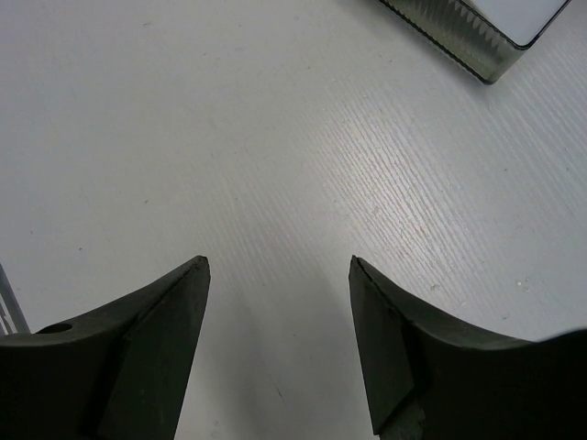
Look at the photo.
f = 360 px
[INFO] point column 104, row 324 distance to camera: 7.9 centimeters
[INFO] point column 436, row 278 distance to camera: 24.0 centimeters
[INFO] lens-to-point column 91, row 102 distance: 28.9 centimeters
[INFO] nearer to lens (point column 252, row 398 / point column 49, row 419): point column 49, row 419
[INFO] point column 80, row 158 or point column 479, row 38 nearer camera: point column 479, row 38
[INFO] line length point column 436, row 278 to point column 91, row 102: 29.7 centimeters
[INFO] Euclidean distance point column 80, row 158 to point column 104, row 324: 25.7 centimeters
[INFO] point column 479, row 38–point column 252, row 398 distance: 27.8 centimeters
